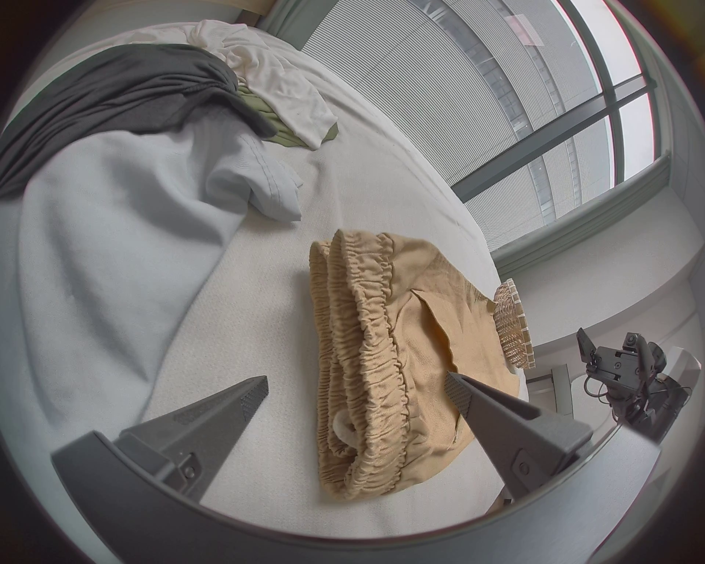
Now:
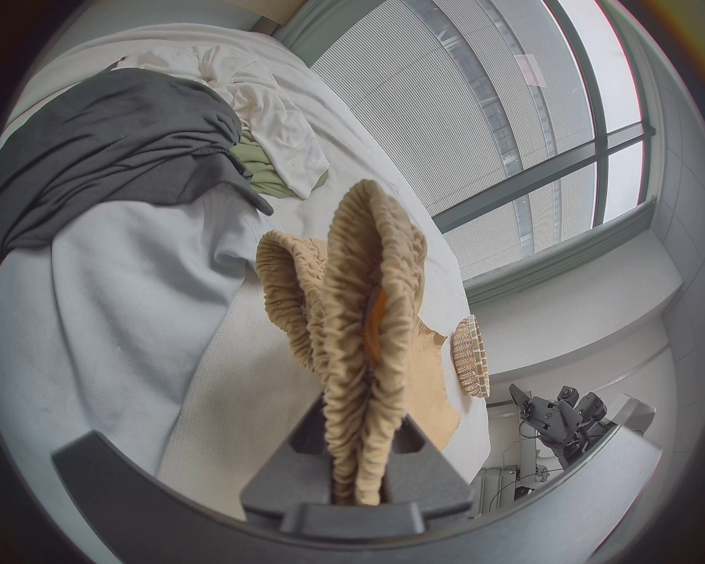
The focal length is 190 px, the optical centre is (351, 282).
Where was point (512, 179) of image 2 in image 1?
[524, 141]
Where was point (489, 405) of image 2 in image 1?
[528, 380]
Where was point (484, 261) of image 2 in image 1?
[509, 230]
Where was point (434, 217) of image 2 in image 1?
[452, 187]
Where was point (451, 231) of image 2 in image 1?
[471, 201]
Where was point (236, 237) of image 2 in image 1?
[232, 157]
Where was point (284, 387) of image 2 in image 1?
[308, 358]
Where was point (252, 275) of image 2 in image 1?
[256, 215]
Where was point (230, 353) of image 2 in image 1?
[226, 309]
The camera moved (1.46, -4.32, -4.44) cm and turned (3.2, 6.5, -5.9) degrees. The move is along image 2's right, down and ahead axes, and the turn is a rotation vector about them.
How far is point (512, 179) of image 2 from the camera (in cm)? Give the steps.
Match in image 1: (524, 141)
Lens distortion: too large to triangulate
Depth ~ 98.8 cm
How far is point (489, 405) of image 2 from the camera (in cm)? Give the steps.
Match in image 1: (528, 380)
Lens distortion: too large to triangulate
Depth ~ 167.6 cm
